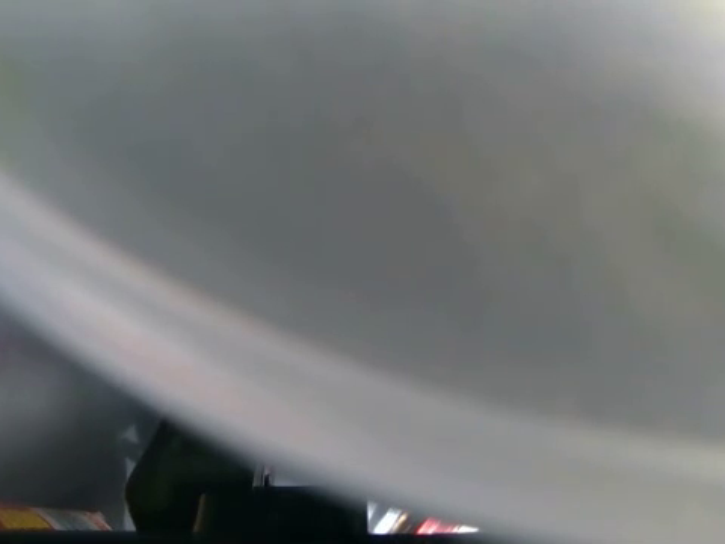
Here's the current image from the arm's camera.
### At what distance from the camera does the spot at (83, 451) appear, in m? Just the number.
0.222

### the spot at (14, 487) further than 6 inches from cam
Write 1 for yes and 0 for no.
1

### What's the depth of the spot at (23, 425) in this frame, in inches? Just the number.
8.6

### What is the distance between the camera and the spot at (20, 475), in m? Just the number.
0.212

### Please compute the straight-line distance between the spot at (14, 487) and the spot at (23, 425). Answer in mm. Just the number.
27

